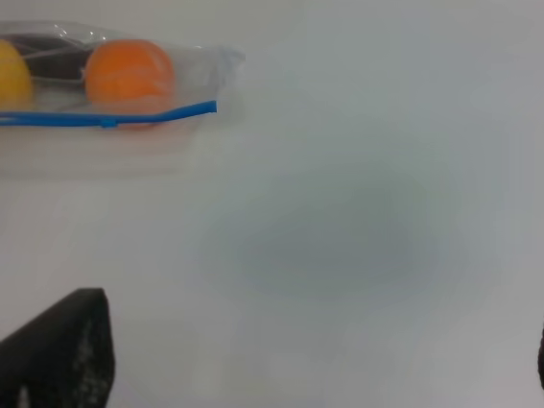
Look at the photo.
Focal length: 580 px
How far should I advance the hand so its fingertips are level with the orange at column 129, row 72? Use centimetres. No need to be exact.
38
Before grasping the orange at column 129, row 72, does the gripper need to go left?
Yes
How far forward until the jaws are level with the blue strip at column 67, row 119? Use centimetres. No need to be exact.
33
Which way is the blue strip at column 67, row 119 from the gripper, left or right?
left
